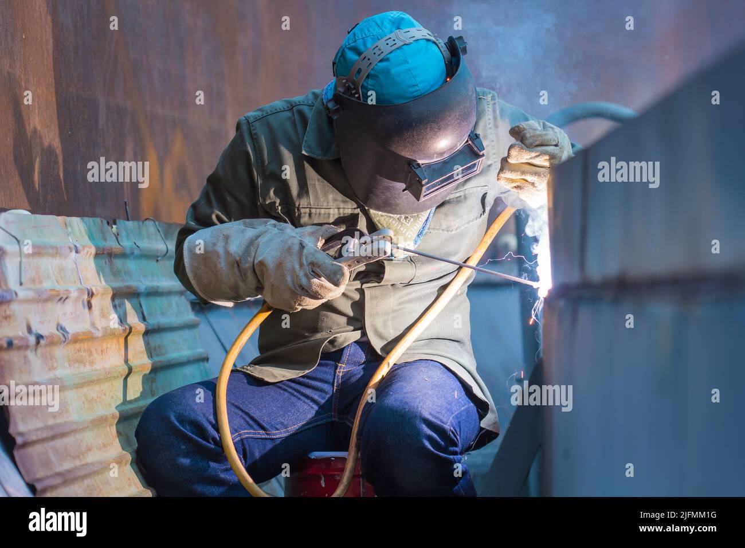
Relative to the camera, the welding helmet at (407, 131) sits at a depth of 1.70 m.
The blue cap at (395, 65) sits 1.71 m from the camera.
The welding rod at (468, 266) lies at roughly 1.83 m from the camera.
Measured from the camera, the leather welding glove at (263, 264) is 1.78 m away.
Measured from the camera, the dark welding mask lens at (446, 170) is 1.76 m away.
